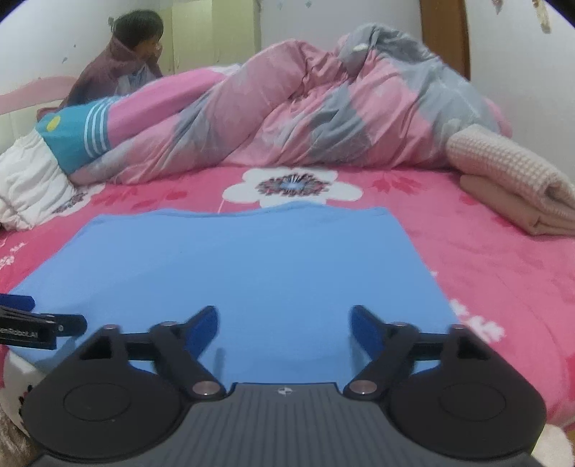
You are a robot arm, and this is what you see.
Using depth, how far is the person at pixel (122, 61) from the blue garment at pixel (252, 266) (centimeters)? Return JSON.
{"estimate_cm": 104.8}
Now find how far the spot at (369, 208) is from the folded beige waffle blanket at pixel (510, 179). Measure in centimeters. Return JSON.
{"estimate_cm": 24.5}
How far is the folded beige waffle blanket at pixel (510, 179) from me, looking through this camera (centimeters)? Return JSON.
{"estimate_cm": 30.1}
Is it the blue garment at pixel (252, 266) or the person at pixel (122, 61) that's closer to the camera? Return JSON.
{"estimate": "blue garment"}
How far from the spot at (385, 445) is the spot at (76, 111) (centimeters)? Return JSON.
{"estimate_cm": 94.5}
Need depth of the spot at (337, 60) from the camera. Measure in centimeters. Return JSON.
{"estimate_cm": 59.5}
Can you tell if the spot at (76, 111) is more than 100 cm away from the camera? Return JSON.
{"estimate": false}
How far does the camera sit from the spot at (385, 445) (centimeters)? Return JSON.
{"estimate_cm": 3.8}
